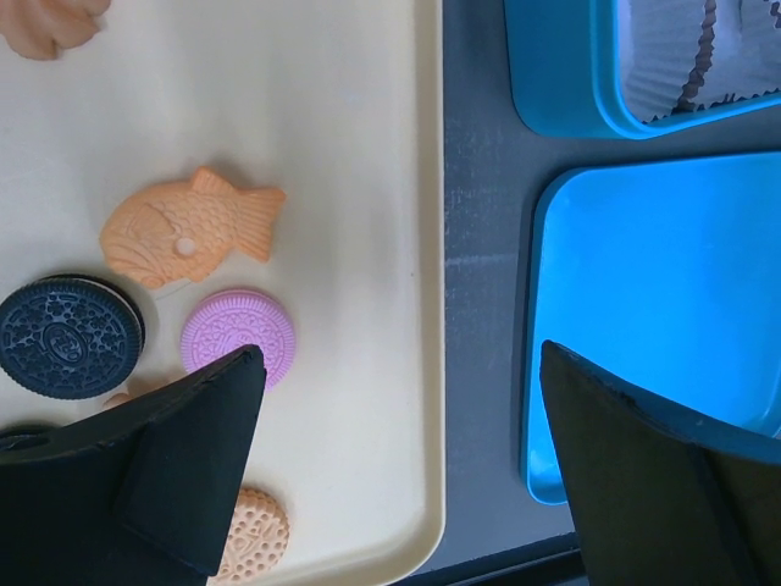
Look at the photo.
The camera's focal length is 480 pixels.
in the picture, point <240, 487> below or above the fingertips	Below
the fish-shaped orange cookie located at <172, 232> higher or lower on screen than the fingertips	Higher
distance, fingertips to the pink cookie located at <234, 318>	7.5 cm
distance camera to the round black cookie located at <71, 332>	16.5 cm
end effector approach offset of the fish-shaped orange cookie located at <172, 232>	3.7 cm
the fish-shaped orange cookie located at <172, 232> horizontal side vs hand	Left
